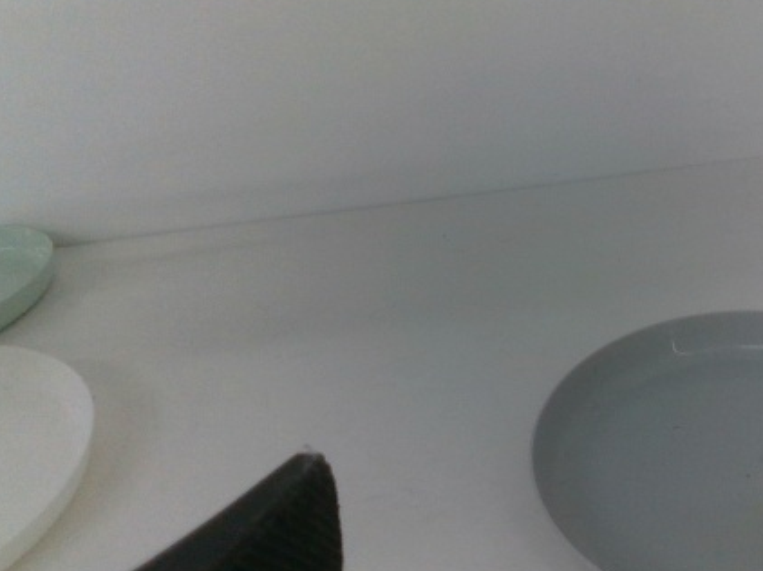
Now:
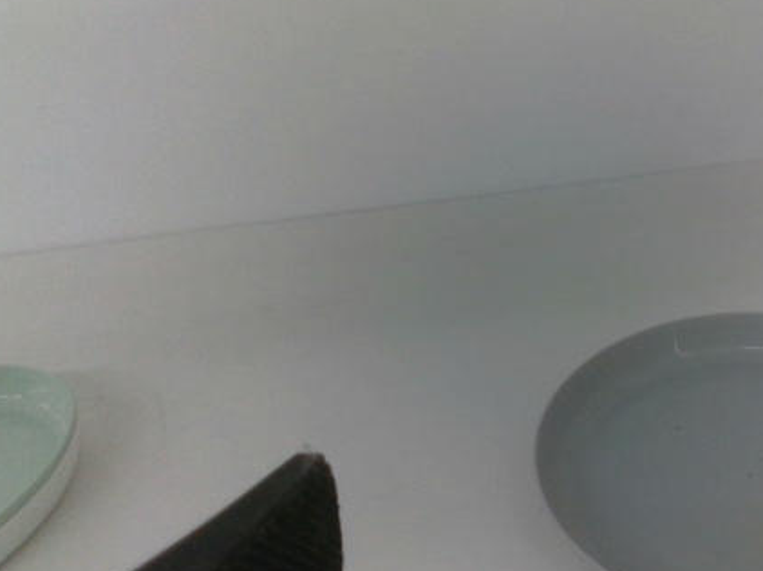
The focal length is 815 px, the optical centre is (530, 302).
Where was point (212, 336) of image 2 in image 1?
[210, 336]
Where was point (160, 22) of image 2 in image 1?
[156, 20]
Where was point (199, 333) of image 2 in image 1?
[197, 332]
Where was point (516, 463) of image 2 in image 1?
[514, 463]
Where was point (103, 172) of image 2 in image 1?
[101, 171]
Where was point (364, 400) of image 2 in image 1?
[361, 400]
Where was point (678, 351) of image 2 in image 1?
[677, 350]
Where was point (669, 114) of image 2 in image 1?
[668, 112]
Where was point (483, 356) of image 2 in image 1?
[481, 356]
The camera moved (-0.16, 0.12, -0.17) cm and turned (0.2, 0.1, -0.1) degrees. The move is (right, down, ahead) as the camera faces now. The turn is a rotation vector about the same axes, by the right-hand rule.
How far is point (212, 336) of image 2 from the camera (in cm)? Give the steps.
In image 1: (210, 336)
Lens distortion: small
Without the rotation = (210, 336) rotated by (-0.2, -0.1, 0.1) degrees = (208, 338)
Parallax in x = 208 - 212 = -4 px, too small to triangulate
Depth by eye: about 49.6 cm
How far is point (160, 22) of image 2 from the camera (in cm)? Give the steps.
In image 1: (156, 20)
Lens distortion: small
Without the rotation = (156, 20) rotated by (-0.2, -0.1, 0.1) degrees = (155, 22)
Parallax in x = 155 - 160 = -5 px, too small to triangulate
Depth by eye: about 55.3 cm
